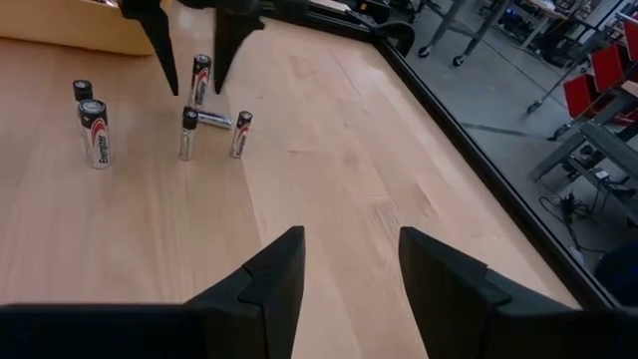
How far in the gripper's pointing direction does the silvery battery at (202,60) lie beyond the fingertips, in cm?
17.7 centimeters.

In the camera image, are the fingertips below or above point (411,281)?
Above.

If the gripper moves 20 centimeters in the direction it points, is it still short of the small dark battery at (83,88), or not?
Nope.

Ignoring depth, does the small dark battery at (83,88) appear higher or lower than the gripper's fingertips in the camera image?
Higher.

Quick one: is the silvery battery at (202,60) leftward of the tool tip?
Yep.

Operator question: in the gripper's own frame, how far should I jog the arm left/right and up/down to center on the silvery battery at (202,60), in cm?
10.6 centimeters left; 5.6 centimeters up.

